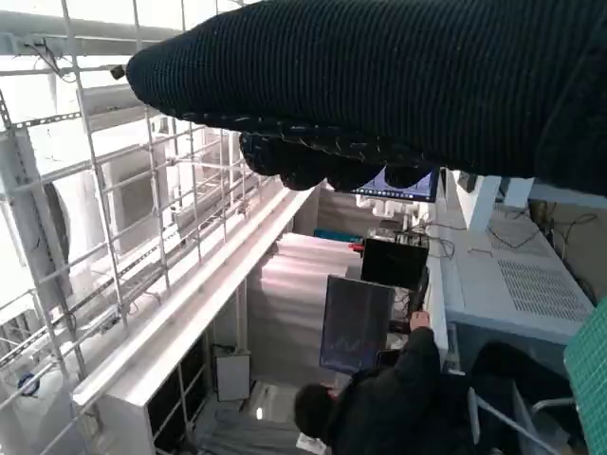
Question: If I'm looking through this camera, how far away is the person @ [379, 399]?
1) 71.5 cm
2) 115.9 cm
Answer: 2) 115.9 cm

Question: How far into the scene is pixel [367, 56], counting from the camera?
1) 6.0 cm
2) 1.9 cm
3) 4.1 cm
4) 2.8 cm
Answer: 1) 6.0 cm

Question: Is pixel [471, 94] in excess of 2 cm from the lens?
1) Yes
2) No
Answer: 1) Yes

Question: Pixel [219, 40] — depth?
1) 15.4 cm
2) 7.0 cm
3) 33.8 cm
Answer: 2) 7.0 cm

